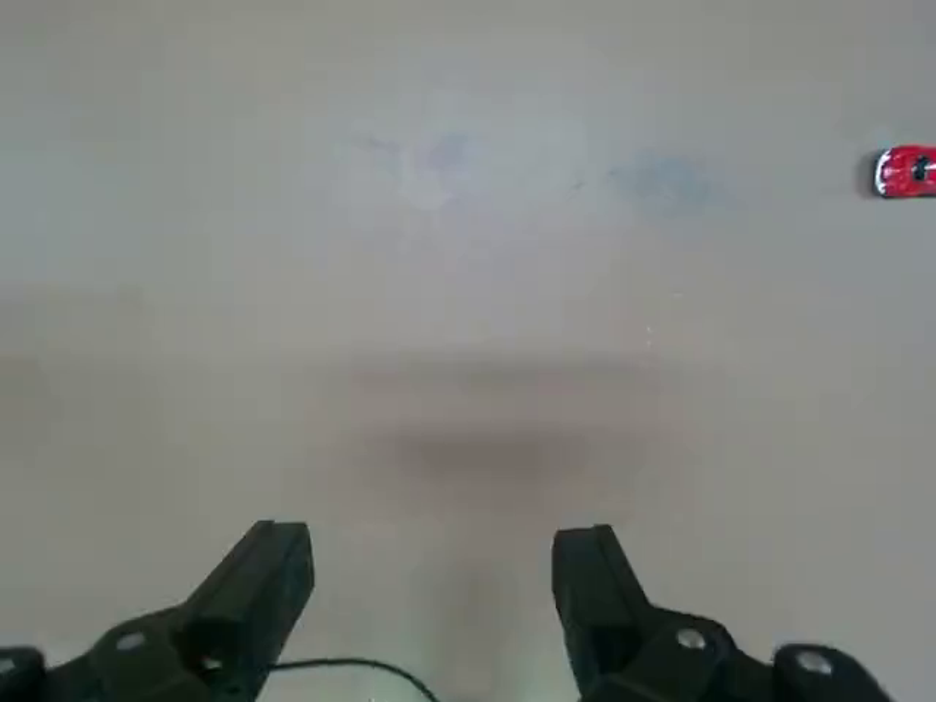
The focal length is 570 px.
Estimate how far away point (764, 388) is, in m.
0.59
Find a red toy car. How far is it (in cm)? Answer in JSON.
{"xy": [904, 171], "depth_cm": 52.1}
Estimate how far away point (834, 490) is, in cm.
60.9
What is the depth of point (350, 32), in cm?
52.3
